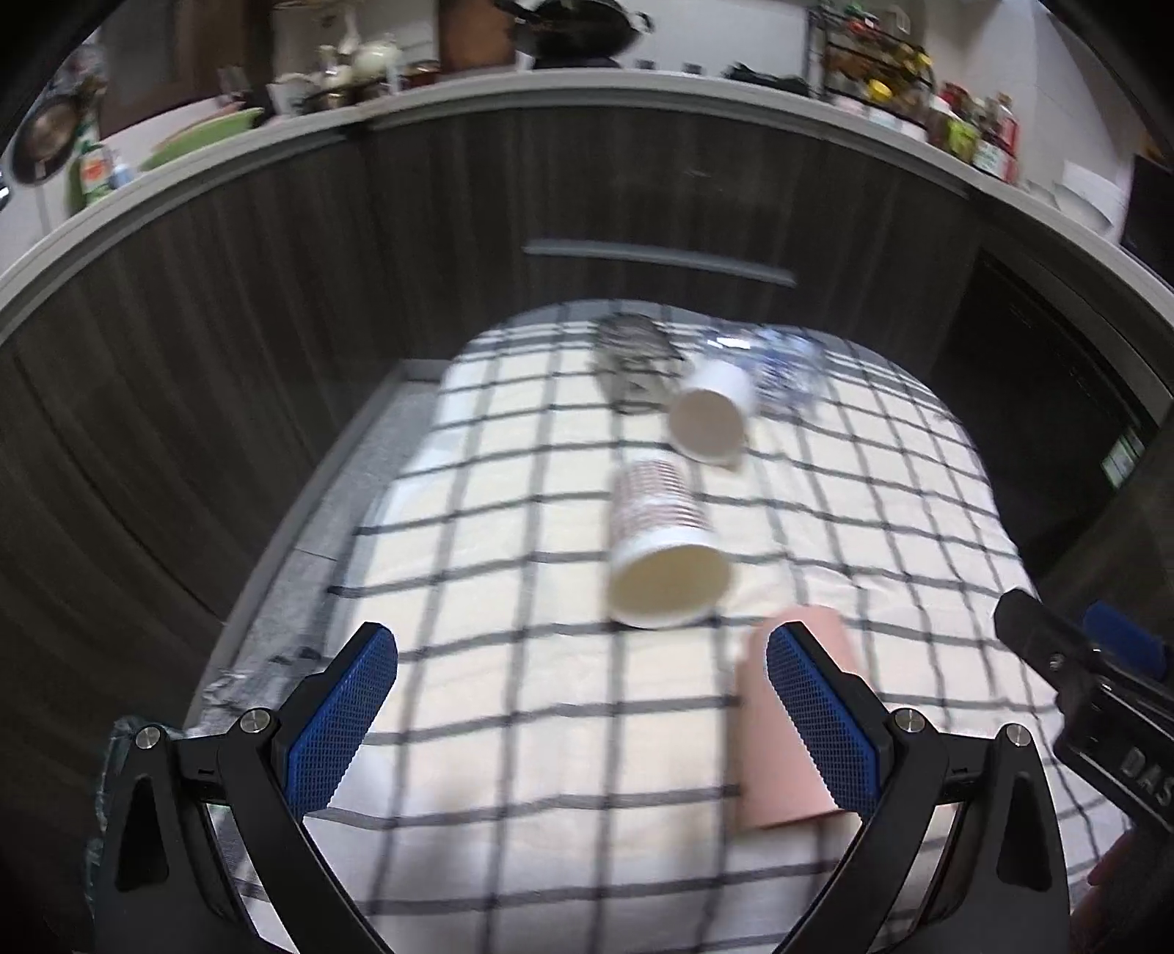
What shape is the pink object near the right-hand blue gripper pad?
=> Roughly cylindrical
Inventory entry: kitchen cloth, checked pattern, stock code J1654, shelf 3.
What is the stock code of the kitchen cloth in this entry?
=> J1654
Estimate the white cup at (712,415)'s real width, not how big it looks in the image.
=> roughly 0.062 m
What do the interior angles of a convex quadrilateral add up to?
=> They add up to 360 degrees.
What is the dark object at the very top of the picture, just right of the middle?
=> A black wok
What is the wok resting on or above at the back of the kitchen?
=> The wok is above the countertop at the back of the kitchen.
